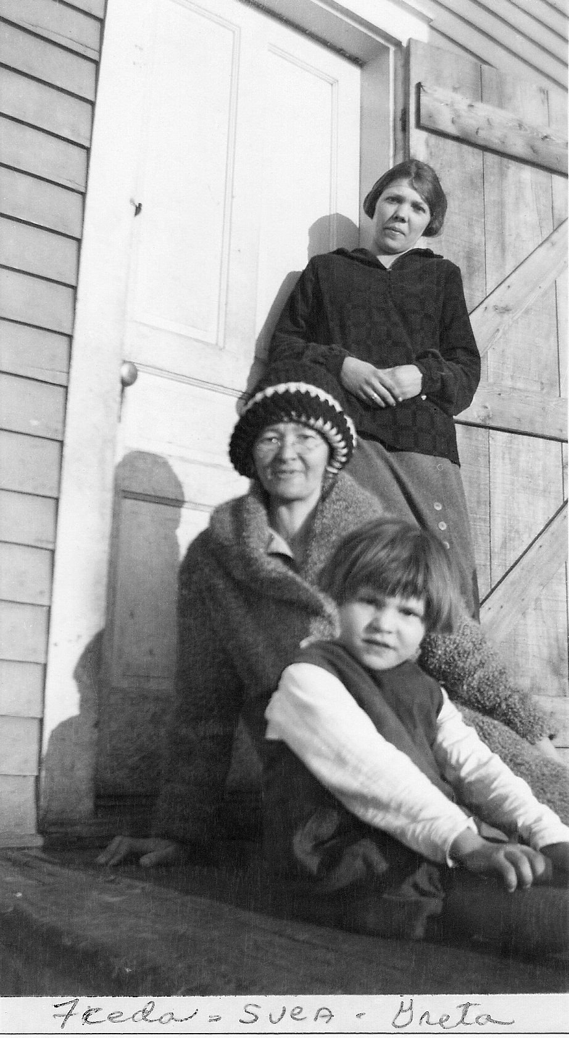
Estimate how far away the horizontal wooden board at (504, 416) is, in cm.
279.1
